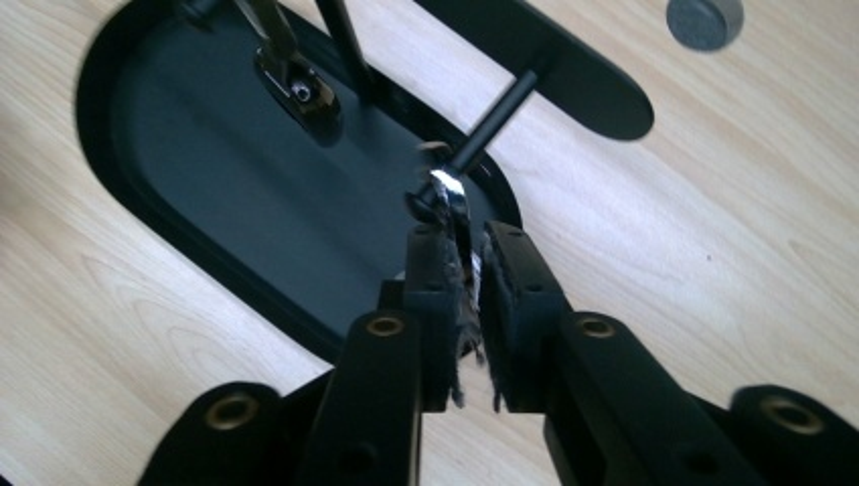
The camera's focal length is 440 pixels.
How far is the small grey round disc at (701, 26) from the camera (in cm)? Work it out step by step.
True size ~ 4.9 cm
Edges: (667, 26), (742, 26)
Apparent size = 742 - 667 = 75 px
Depth = focal length * true size / apparent size = 440 * 4.9 / 75 = 28.7 cm
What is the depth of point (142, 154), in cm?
29.0
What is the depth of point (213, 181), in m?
0.29
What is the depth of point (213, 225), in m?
0.29
